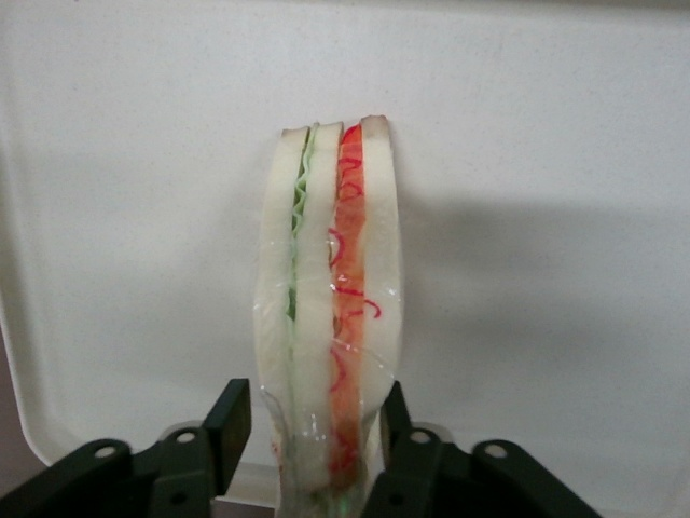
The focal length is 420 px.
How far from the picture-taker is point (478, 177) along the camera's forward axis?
0.185m

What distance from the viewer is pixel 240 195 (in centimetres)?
19.6

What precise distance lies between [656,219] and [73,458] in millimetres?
230

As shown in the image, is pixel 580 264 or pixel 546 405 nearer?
pixel 580 264

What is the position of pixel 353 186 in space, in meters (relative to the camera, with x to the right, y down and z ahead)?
(0.002, -0.027, 0.144)

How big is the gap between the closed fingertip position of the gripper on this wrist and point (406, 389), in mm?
72

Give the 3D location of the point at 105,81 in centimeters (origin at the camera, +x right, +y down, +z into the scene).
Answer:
(-10.9, -8.2, 18.6)

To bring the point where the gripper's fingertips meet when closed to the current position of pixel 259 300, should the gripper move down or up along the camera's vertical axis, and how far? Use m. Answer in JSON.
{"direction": "up", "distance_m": 0.041}

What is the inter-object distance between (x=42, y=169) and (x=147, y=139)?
57 millimetres

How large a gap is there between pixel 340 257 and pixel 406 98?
0.283 feet

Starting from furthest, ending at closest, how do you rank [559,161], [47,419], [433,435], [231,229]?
[47,419] → [231,229] → [559,161] → [433,435]

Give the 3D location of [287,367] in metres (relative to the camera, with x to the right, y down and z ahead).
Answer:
(-0.019, 0.032, 0.130)

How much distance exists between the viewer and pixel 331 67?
17.6 centimetres

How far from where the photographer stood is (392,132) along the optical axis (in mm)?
182

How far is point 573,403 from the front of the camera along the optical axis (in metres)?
0.215

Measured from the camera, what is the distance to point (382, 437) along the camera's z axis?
0.452 feet

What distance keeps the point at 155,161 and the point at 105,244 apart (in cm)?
5.3

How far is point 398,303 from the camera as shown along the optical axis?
130 mm

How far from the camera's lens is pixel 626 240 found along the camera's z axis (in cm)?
18.7

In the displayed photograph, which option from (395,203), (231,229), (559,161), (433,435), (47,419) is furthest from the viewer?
(47,419)

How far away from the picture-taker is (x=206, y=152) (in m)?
0.192

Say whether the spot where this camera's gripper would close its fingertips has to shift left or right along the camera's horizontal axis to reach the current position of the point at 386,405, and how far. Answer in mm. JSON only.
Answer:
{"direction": "right", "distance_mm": 24}

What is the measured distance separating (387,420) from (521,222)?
112mm

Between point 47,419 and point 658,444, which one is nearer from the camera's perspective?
point 658,444

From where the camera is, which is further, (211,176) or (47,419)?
(47,419)

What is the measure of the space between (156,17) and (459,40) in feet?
0.418

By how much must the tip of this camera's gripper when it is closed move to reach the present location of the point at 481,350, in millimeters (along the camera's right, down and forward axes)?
(79, -9, 46)
